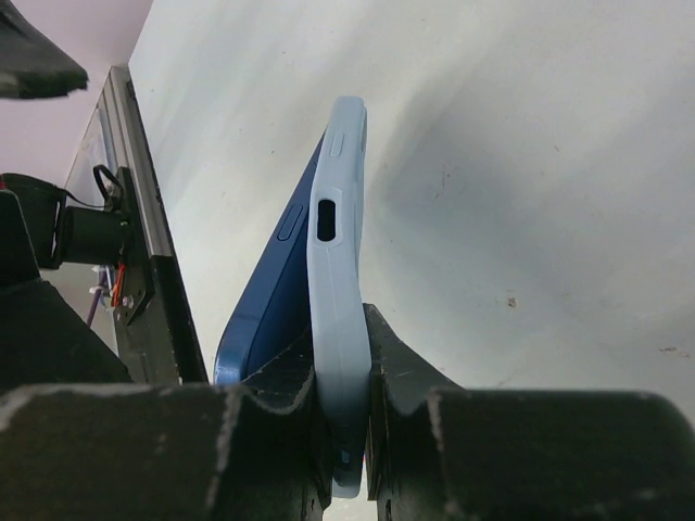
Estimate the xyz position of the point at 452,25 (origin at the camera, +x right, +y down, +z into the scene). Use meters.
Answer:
(0.051, -0.122, 0.215)

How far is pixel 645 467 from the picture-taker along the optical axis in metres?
0.03

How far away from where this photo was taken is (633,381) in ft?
0.48

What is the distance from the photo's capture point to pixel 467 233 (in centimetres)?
19.7

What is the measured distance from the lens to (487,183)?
193 mm

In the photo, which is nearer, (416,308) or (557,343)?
(557,343)

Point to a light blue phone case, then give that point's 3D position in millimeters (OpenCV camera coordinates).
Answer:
[339,272], at (-3, 2, 102)

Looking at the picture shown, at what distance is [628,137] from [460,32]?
101mm

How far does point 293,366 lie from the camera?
90mm

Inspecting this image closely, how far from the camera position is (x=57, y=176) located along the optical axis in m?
0.75

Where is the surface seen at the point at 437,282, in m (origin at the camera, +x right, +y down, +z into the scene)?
(0.041, 0.009, 0.206)

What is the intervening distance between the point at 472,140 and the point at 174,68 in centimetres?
39.8

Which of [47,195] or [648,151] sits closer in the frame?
[648,151]

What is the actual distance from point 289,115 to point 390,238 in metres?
0.14

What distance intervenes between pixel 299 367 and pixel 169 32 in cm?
53.0

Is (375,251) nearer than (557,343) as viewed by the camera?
No

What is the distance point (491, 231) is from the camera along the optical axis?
0.19m

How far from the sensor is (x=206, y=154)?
1.268 ft
